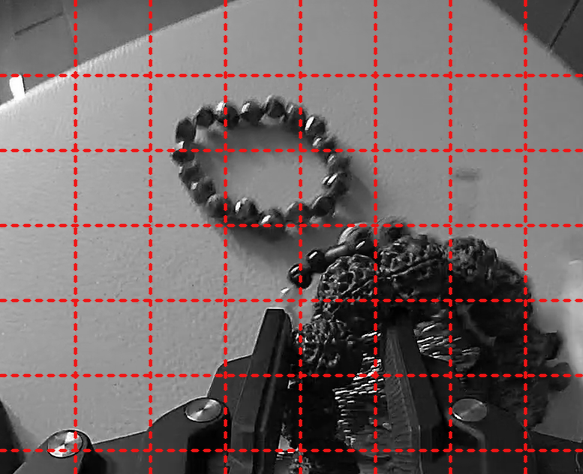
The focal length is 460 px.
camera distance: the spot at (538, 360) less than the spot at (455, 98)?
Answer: yes
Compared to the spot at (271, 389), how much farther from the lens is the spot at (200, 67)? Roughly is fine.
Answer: 11 centimetres
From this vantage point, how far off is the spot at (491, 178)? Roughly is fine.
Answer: 18 centimetres
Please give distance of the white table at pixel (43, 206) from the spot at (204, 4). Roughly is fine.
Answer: 86 centimetres
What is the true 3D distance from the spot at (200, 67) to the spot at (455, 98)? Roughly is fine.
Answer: 12 centimetres
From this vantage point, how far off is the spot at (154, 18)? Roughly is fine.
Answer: 85 centimetres
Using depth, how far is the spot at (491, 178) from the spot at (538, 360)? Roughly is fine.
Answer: 8 centimetres
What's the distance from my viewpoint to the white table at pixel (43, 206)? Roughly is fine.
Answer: 16 centimetres
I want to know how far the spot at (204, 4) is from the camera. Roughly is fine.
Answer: 88 centimetres
